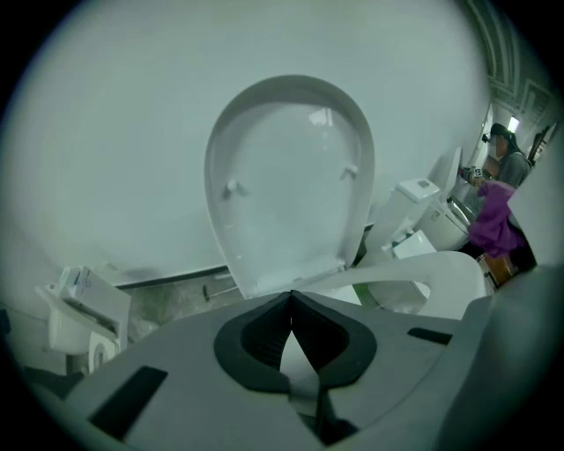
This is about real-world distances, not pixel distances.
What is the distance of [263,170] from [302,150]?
90 mm

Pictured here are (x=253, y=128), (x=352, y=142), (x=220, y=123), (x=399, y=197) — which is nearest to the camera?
(x=220, y=123)

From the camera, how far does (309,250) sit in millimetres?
456

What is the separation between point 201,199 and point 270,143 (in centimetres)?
47.6

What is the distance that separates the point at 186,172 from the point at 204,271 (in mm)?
771

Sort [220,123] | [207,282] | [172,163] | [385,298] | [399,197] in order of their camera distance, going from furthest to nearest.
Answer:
[207,282]
[385,298]
[399,197]
[172,163]
[220,123]

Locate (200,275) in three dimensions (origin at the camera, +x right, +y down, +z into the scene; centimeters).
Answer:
(-68.3, 39.7, 91.8)

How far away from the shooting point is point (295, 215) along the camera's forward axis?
344 mm

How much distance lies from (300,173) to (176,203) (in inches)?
22.92

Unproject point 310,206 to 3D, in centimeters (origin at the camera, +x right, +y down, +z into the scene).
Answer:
(6.2, -4.9, 34.0)

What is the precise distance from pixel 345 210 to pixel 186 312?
46.94 inches

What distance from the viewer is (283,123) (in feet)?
0.683

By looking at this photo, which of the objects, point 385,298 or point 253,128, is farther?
point 385,298

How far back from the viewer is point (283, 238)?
1.242 ft

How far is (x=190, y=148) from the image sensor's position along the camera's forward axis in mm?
386

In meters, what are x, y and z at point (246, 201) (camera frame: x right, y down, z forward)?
(-0.085, -0.052, 0.274)

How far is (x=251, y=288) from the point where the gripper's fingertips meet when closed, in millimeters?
383

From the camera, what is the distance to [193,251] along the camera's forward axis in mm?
736

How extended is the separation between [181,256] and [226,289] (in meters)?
0.391

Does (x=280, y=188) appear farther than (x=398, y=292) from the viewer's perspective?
No

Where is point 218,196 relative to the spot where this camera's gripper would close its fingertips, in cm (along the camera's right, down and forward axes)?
(-13.6, -10.8, 12.4)

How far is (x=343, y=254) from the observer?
49.8 cm

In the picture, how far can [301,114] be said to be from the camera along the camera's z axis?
205 millimetres

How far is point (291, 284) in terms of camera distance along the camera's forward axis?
462 millimetres

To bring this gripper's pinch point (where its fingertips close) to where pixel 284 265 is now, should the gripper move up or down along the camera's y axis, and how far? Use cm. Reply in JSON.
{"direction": "down", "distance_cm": 8.8}

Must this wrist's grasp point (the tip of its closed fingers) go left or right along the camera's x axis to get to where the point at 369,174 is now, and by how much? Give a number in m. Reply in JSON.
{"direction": "right", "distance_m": 0.187}

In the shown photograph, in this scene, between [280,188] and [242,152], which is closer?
[242,152]
